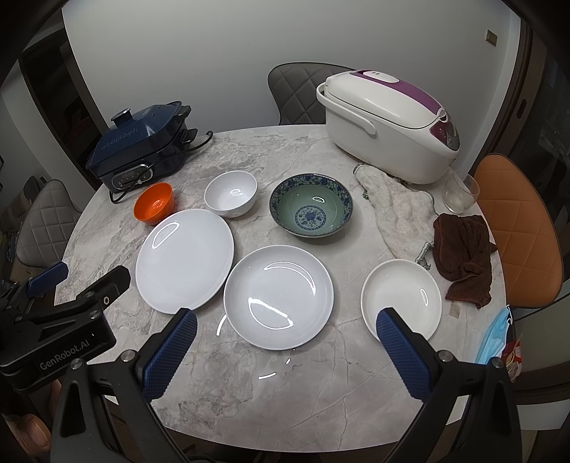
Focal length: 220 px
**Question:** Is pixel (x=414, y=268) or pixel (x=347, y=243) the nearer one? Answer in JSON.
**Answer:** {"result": "pixel (x=414, y=268)"}

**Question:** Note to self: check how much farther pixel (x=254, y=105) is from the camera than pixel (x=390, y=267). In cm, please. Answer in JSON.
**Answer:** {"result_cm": 53.5}

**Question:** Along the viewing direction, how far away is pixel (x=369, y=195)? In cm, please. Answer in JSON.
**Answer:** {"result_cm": 42.7}

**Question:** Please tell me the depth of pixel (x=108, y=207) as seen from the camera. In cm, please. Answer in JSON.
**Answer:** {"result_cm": 51.8}

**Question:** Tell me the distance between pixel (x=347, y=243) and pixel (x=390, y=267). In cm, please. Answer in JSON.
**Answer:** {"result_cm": 9.3}

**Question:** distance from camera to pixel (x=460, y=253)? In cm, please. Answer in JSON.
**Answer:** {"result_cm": 32.7}

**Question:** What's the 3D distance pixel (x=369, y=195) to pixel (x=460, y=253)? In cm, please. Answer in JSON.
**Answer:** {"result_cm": 22.8}

